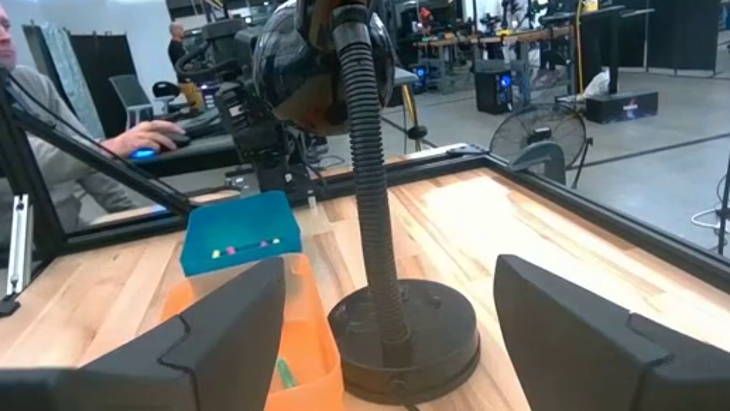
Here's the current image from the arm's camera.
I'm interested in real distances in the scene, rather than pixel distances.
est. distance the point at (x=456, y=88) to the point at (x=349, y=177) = 4.95 m
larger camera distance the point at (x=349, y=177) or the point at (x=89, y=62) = The point at (x=89, y=62)
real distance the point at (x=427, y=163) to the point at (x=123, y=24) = 4.87 m
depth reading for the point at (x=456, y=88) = 5.45 m
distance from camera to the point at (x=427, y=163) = 0.85 m
